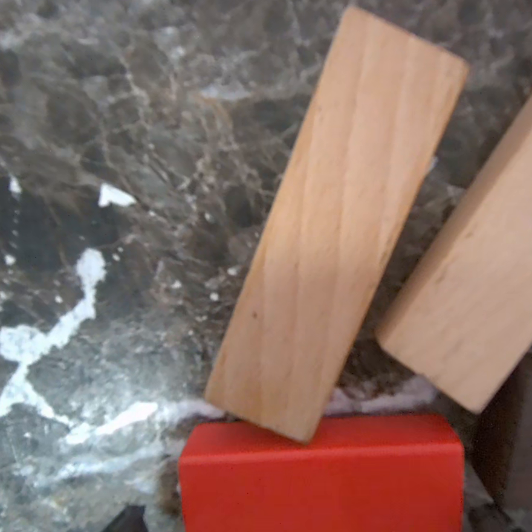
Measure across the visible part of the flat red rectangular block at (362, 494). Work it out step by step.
Real size ≈ 6.0 cm
Edges: (181, 502), (462, 491)
Size in pixels = √((462 − 181)² + (502 − 491)²) = 281 px
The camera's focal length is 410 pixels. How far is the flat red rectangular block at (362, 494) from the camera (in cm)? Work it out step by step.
Depth = focal length × real size / size in pixels = 410 × 6.0 / 281 = 8.8 cm
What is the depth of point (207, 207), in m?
0.091
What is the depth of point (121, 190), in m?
0.091
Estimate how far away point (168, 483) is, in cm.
10.4
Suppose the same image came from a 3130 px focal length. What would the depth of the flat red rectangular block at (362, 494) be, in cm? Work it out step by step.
Depth = focal length × real size / size in pixels = 3130 × 6.0 / 281 = 66.8 cm
